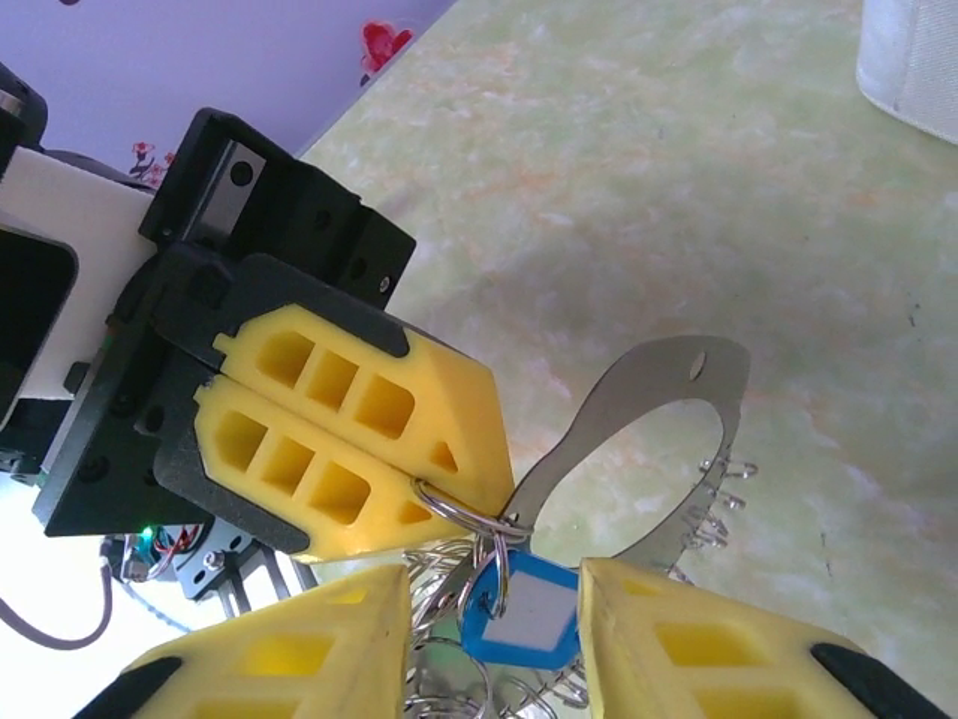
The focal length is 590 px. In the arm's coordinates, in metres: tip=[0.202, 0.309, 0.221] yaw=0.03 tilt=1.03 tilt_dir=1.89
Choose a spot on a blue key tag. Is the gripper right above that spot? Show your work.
Blue key tag: at (536, 629)
Where the gripper would land: (549, 606)
Gap right in the picture: about -0.005 m
Gap up in the picture: about -0.003 m
Picture right, in the arm's axes = (cos(yaw), sin(yaw)) = (cos(0.03), sin(0.03)) = (1.000, 0.030)
Picture up, in the arm's axes = (-sin(yaw), cos(yaw)) = (-0.030, 1.000)
Move = gap right * picture right + gap up * picture up = -0.005 * (1.000, 0.030) + (-0.003) * (-0.030, 1.000) = (-0.005, -0.003) m
New position = tip + move = (0.202, 0.309) + (-0.005, -0.003) = (0.197, 0.306) m
Length of the move = sqrt((-0.005)^2 + (-0.003)^2) = 0.006 m
Lined up (within 0.02 m)? 0.006 < 0.02, so yes
